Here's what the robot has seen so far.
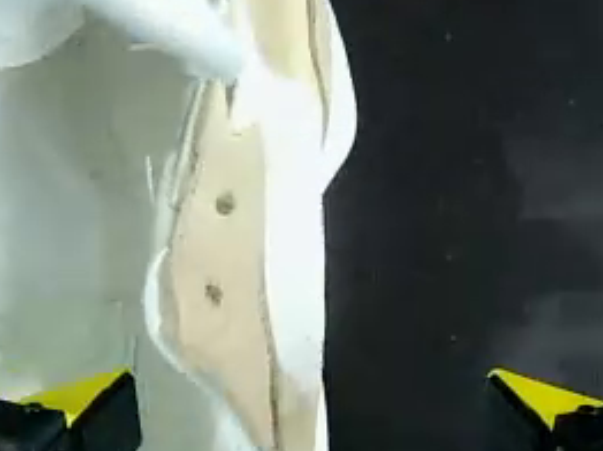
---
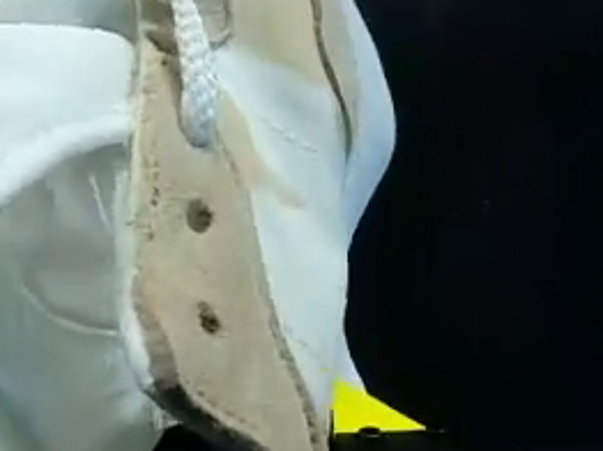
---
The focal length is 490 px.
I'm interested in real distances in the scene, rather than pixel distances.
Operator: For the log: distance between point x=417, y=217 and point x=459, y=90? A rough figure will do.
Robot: 8 cm
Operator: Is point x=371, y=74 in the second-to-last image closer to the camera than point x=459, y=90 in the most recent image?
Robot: Yes
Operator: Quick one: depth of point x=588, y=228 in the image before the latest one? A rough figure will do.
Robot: 17 cm
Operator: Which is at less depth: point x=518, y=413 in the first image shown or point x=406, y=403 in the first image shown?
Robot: Point x=518, y=413 in the first image shown
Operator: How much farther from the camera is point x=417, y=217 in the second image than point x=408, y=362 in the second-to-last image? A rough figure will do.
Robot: 7 cm
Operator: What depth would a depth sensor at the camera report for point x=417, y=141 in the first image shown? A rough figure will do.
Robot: 17 cm
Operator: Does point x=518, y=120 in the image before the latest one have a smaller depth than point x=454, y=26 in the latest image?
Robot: Yes
